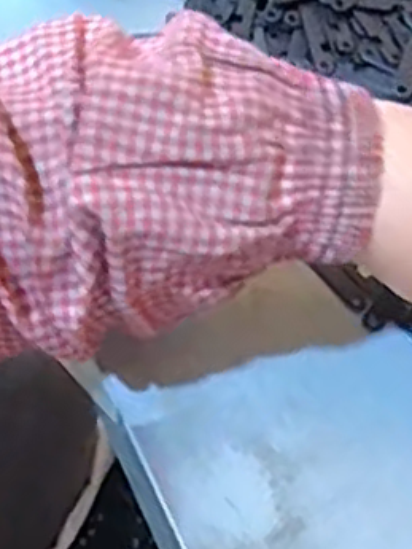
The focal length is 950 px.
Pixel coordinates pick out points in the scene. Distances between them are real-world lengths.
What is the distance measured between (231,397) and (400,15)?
201 mm

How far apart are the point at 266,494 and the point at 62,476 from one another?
286mm

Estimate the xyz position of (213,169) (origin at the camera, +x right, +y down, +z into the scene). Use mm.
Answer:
(2, -31, 281)

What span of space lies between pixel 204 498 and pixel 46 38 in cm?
16.9

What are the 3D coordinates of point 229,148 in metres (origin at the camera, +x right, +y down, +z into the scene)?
(0.007, -0.037, 0.277)

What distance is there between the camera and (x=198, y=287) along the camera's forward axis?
307mm

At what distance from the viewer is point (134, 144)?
0.274m

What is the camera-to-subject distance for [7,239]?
286 millimetres

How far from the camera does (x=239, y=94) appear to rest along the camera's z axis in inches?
11.30

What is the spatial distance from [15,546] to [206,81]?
379mm

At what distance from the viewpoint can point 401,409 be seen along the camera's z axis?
373 millimetres

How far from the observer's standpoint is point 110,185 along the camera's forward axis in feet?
0.890

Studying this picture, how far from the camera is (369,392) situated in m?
0.373

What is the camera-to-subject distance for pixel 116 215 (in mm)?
268

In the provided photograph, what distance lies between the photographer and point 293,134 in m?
0.289

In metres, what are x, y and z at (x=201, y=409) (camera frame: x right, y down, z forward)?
(-0.002, 0.050, 0.360)
